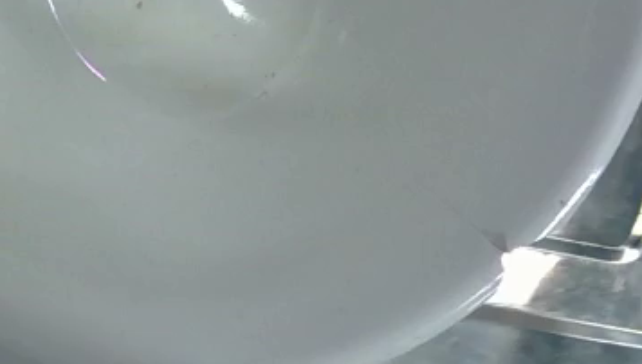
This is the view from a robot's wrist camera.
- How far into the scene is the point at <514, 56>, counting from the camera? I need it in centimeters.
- 11.3 centimeters or so.
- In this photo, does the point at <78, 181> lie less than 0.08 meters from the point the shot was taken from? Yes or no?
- no
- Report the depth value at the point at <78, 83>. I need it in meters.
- It's about 0.140 meters away.
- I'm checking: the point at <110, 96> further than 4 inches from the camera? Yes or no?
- yes
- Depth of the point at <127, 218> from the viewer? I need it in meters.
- It's about 0.118 meters away.
